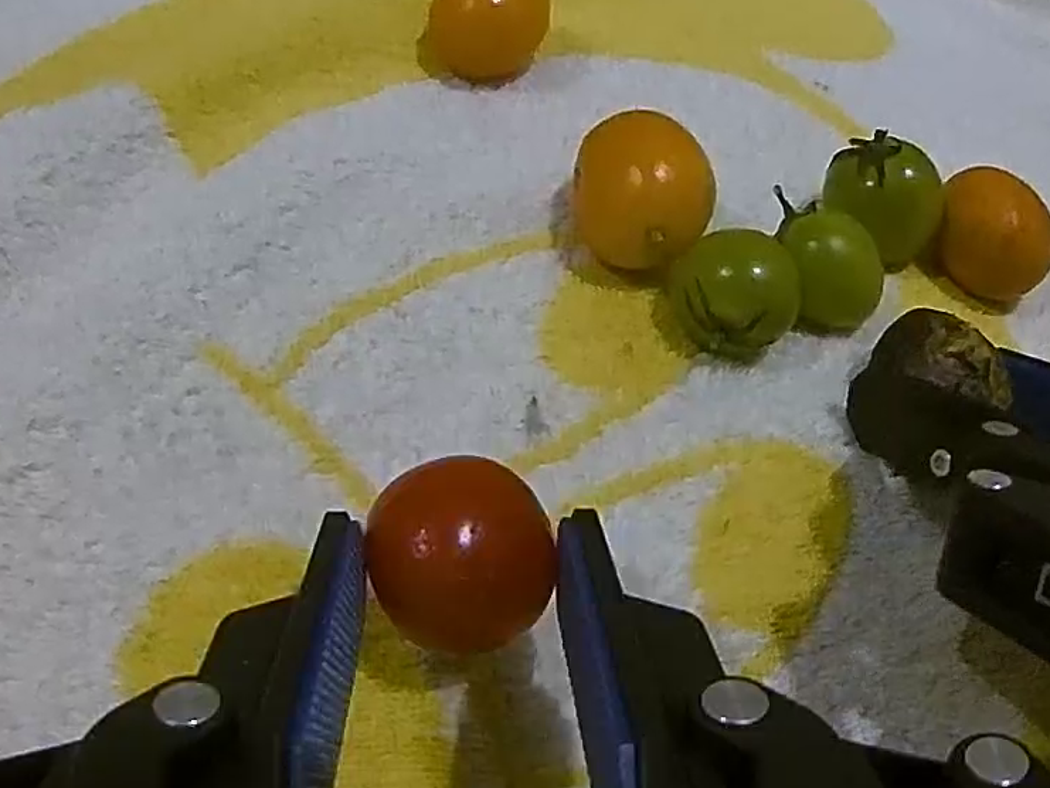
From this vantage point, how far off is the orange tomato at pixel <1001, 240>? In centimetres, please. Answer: I'd say 20 cm.
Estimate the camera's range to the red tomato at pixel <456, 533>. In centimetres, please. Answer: About 12 cm.
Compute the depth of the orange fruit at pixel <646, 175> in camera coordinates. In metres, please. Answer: 0.19 m.
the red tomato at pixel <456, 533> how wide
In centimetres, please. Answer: Somewhere near 3 cm.
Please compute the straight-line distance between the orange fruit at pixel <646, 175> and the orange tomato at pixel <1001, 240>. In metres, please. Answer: ~0.11 m
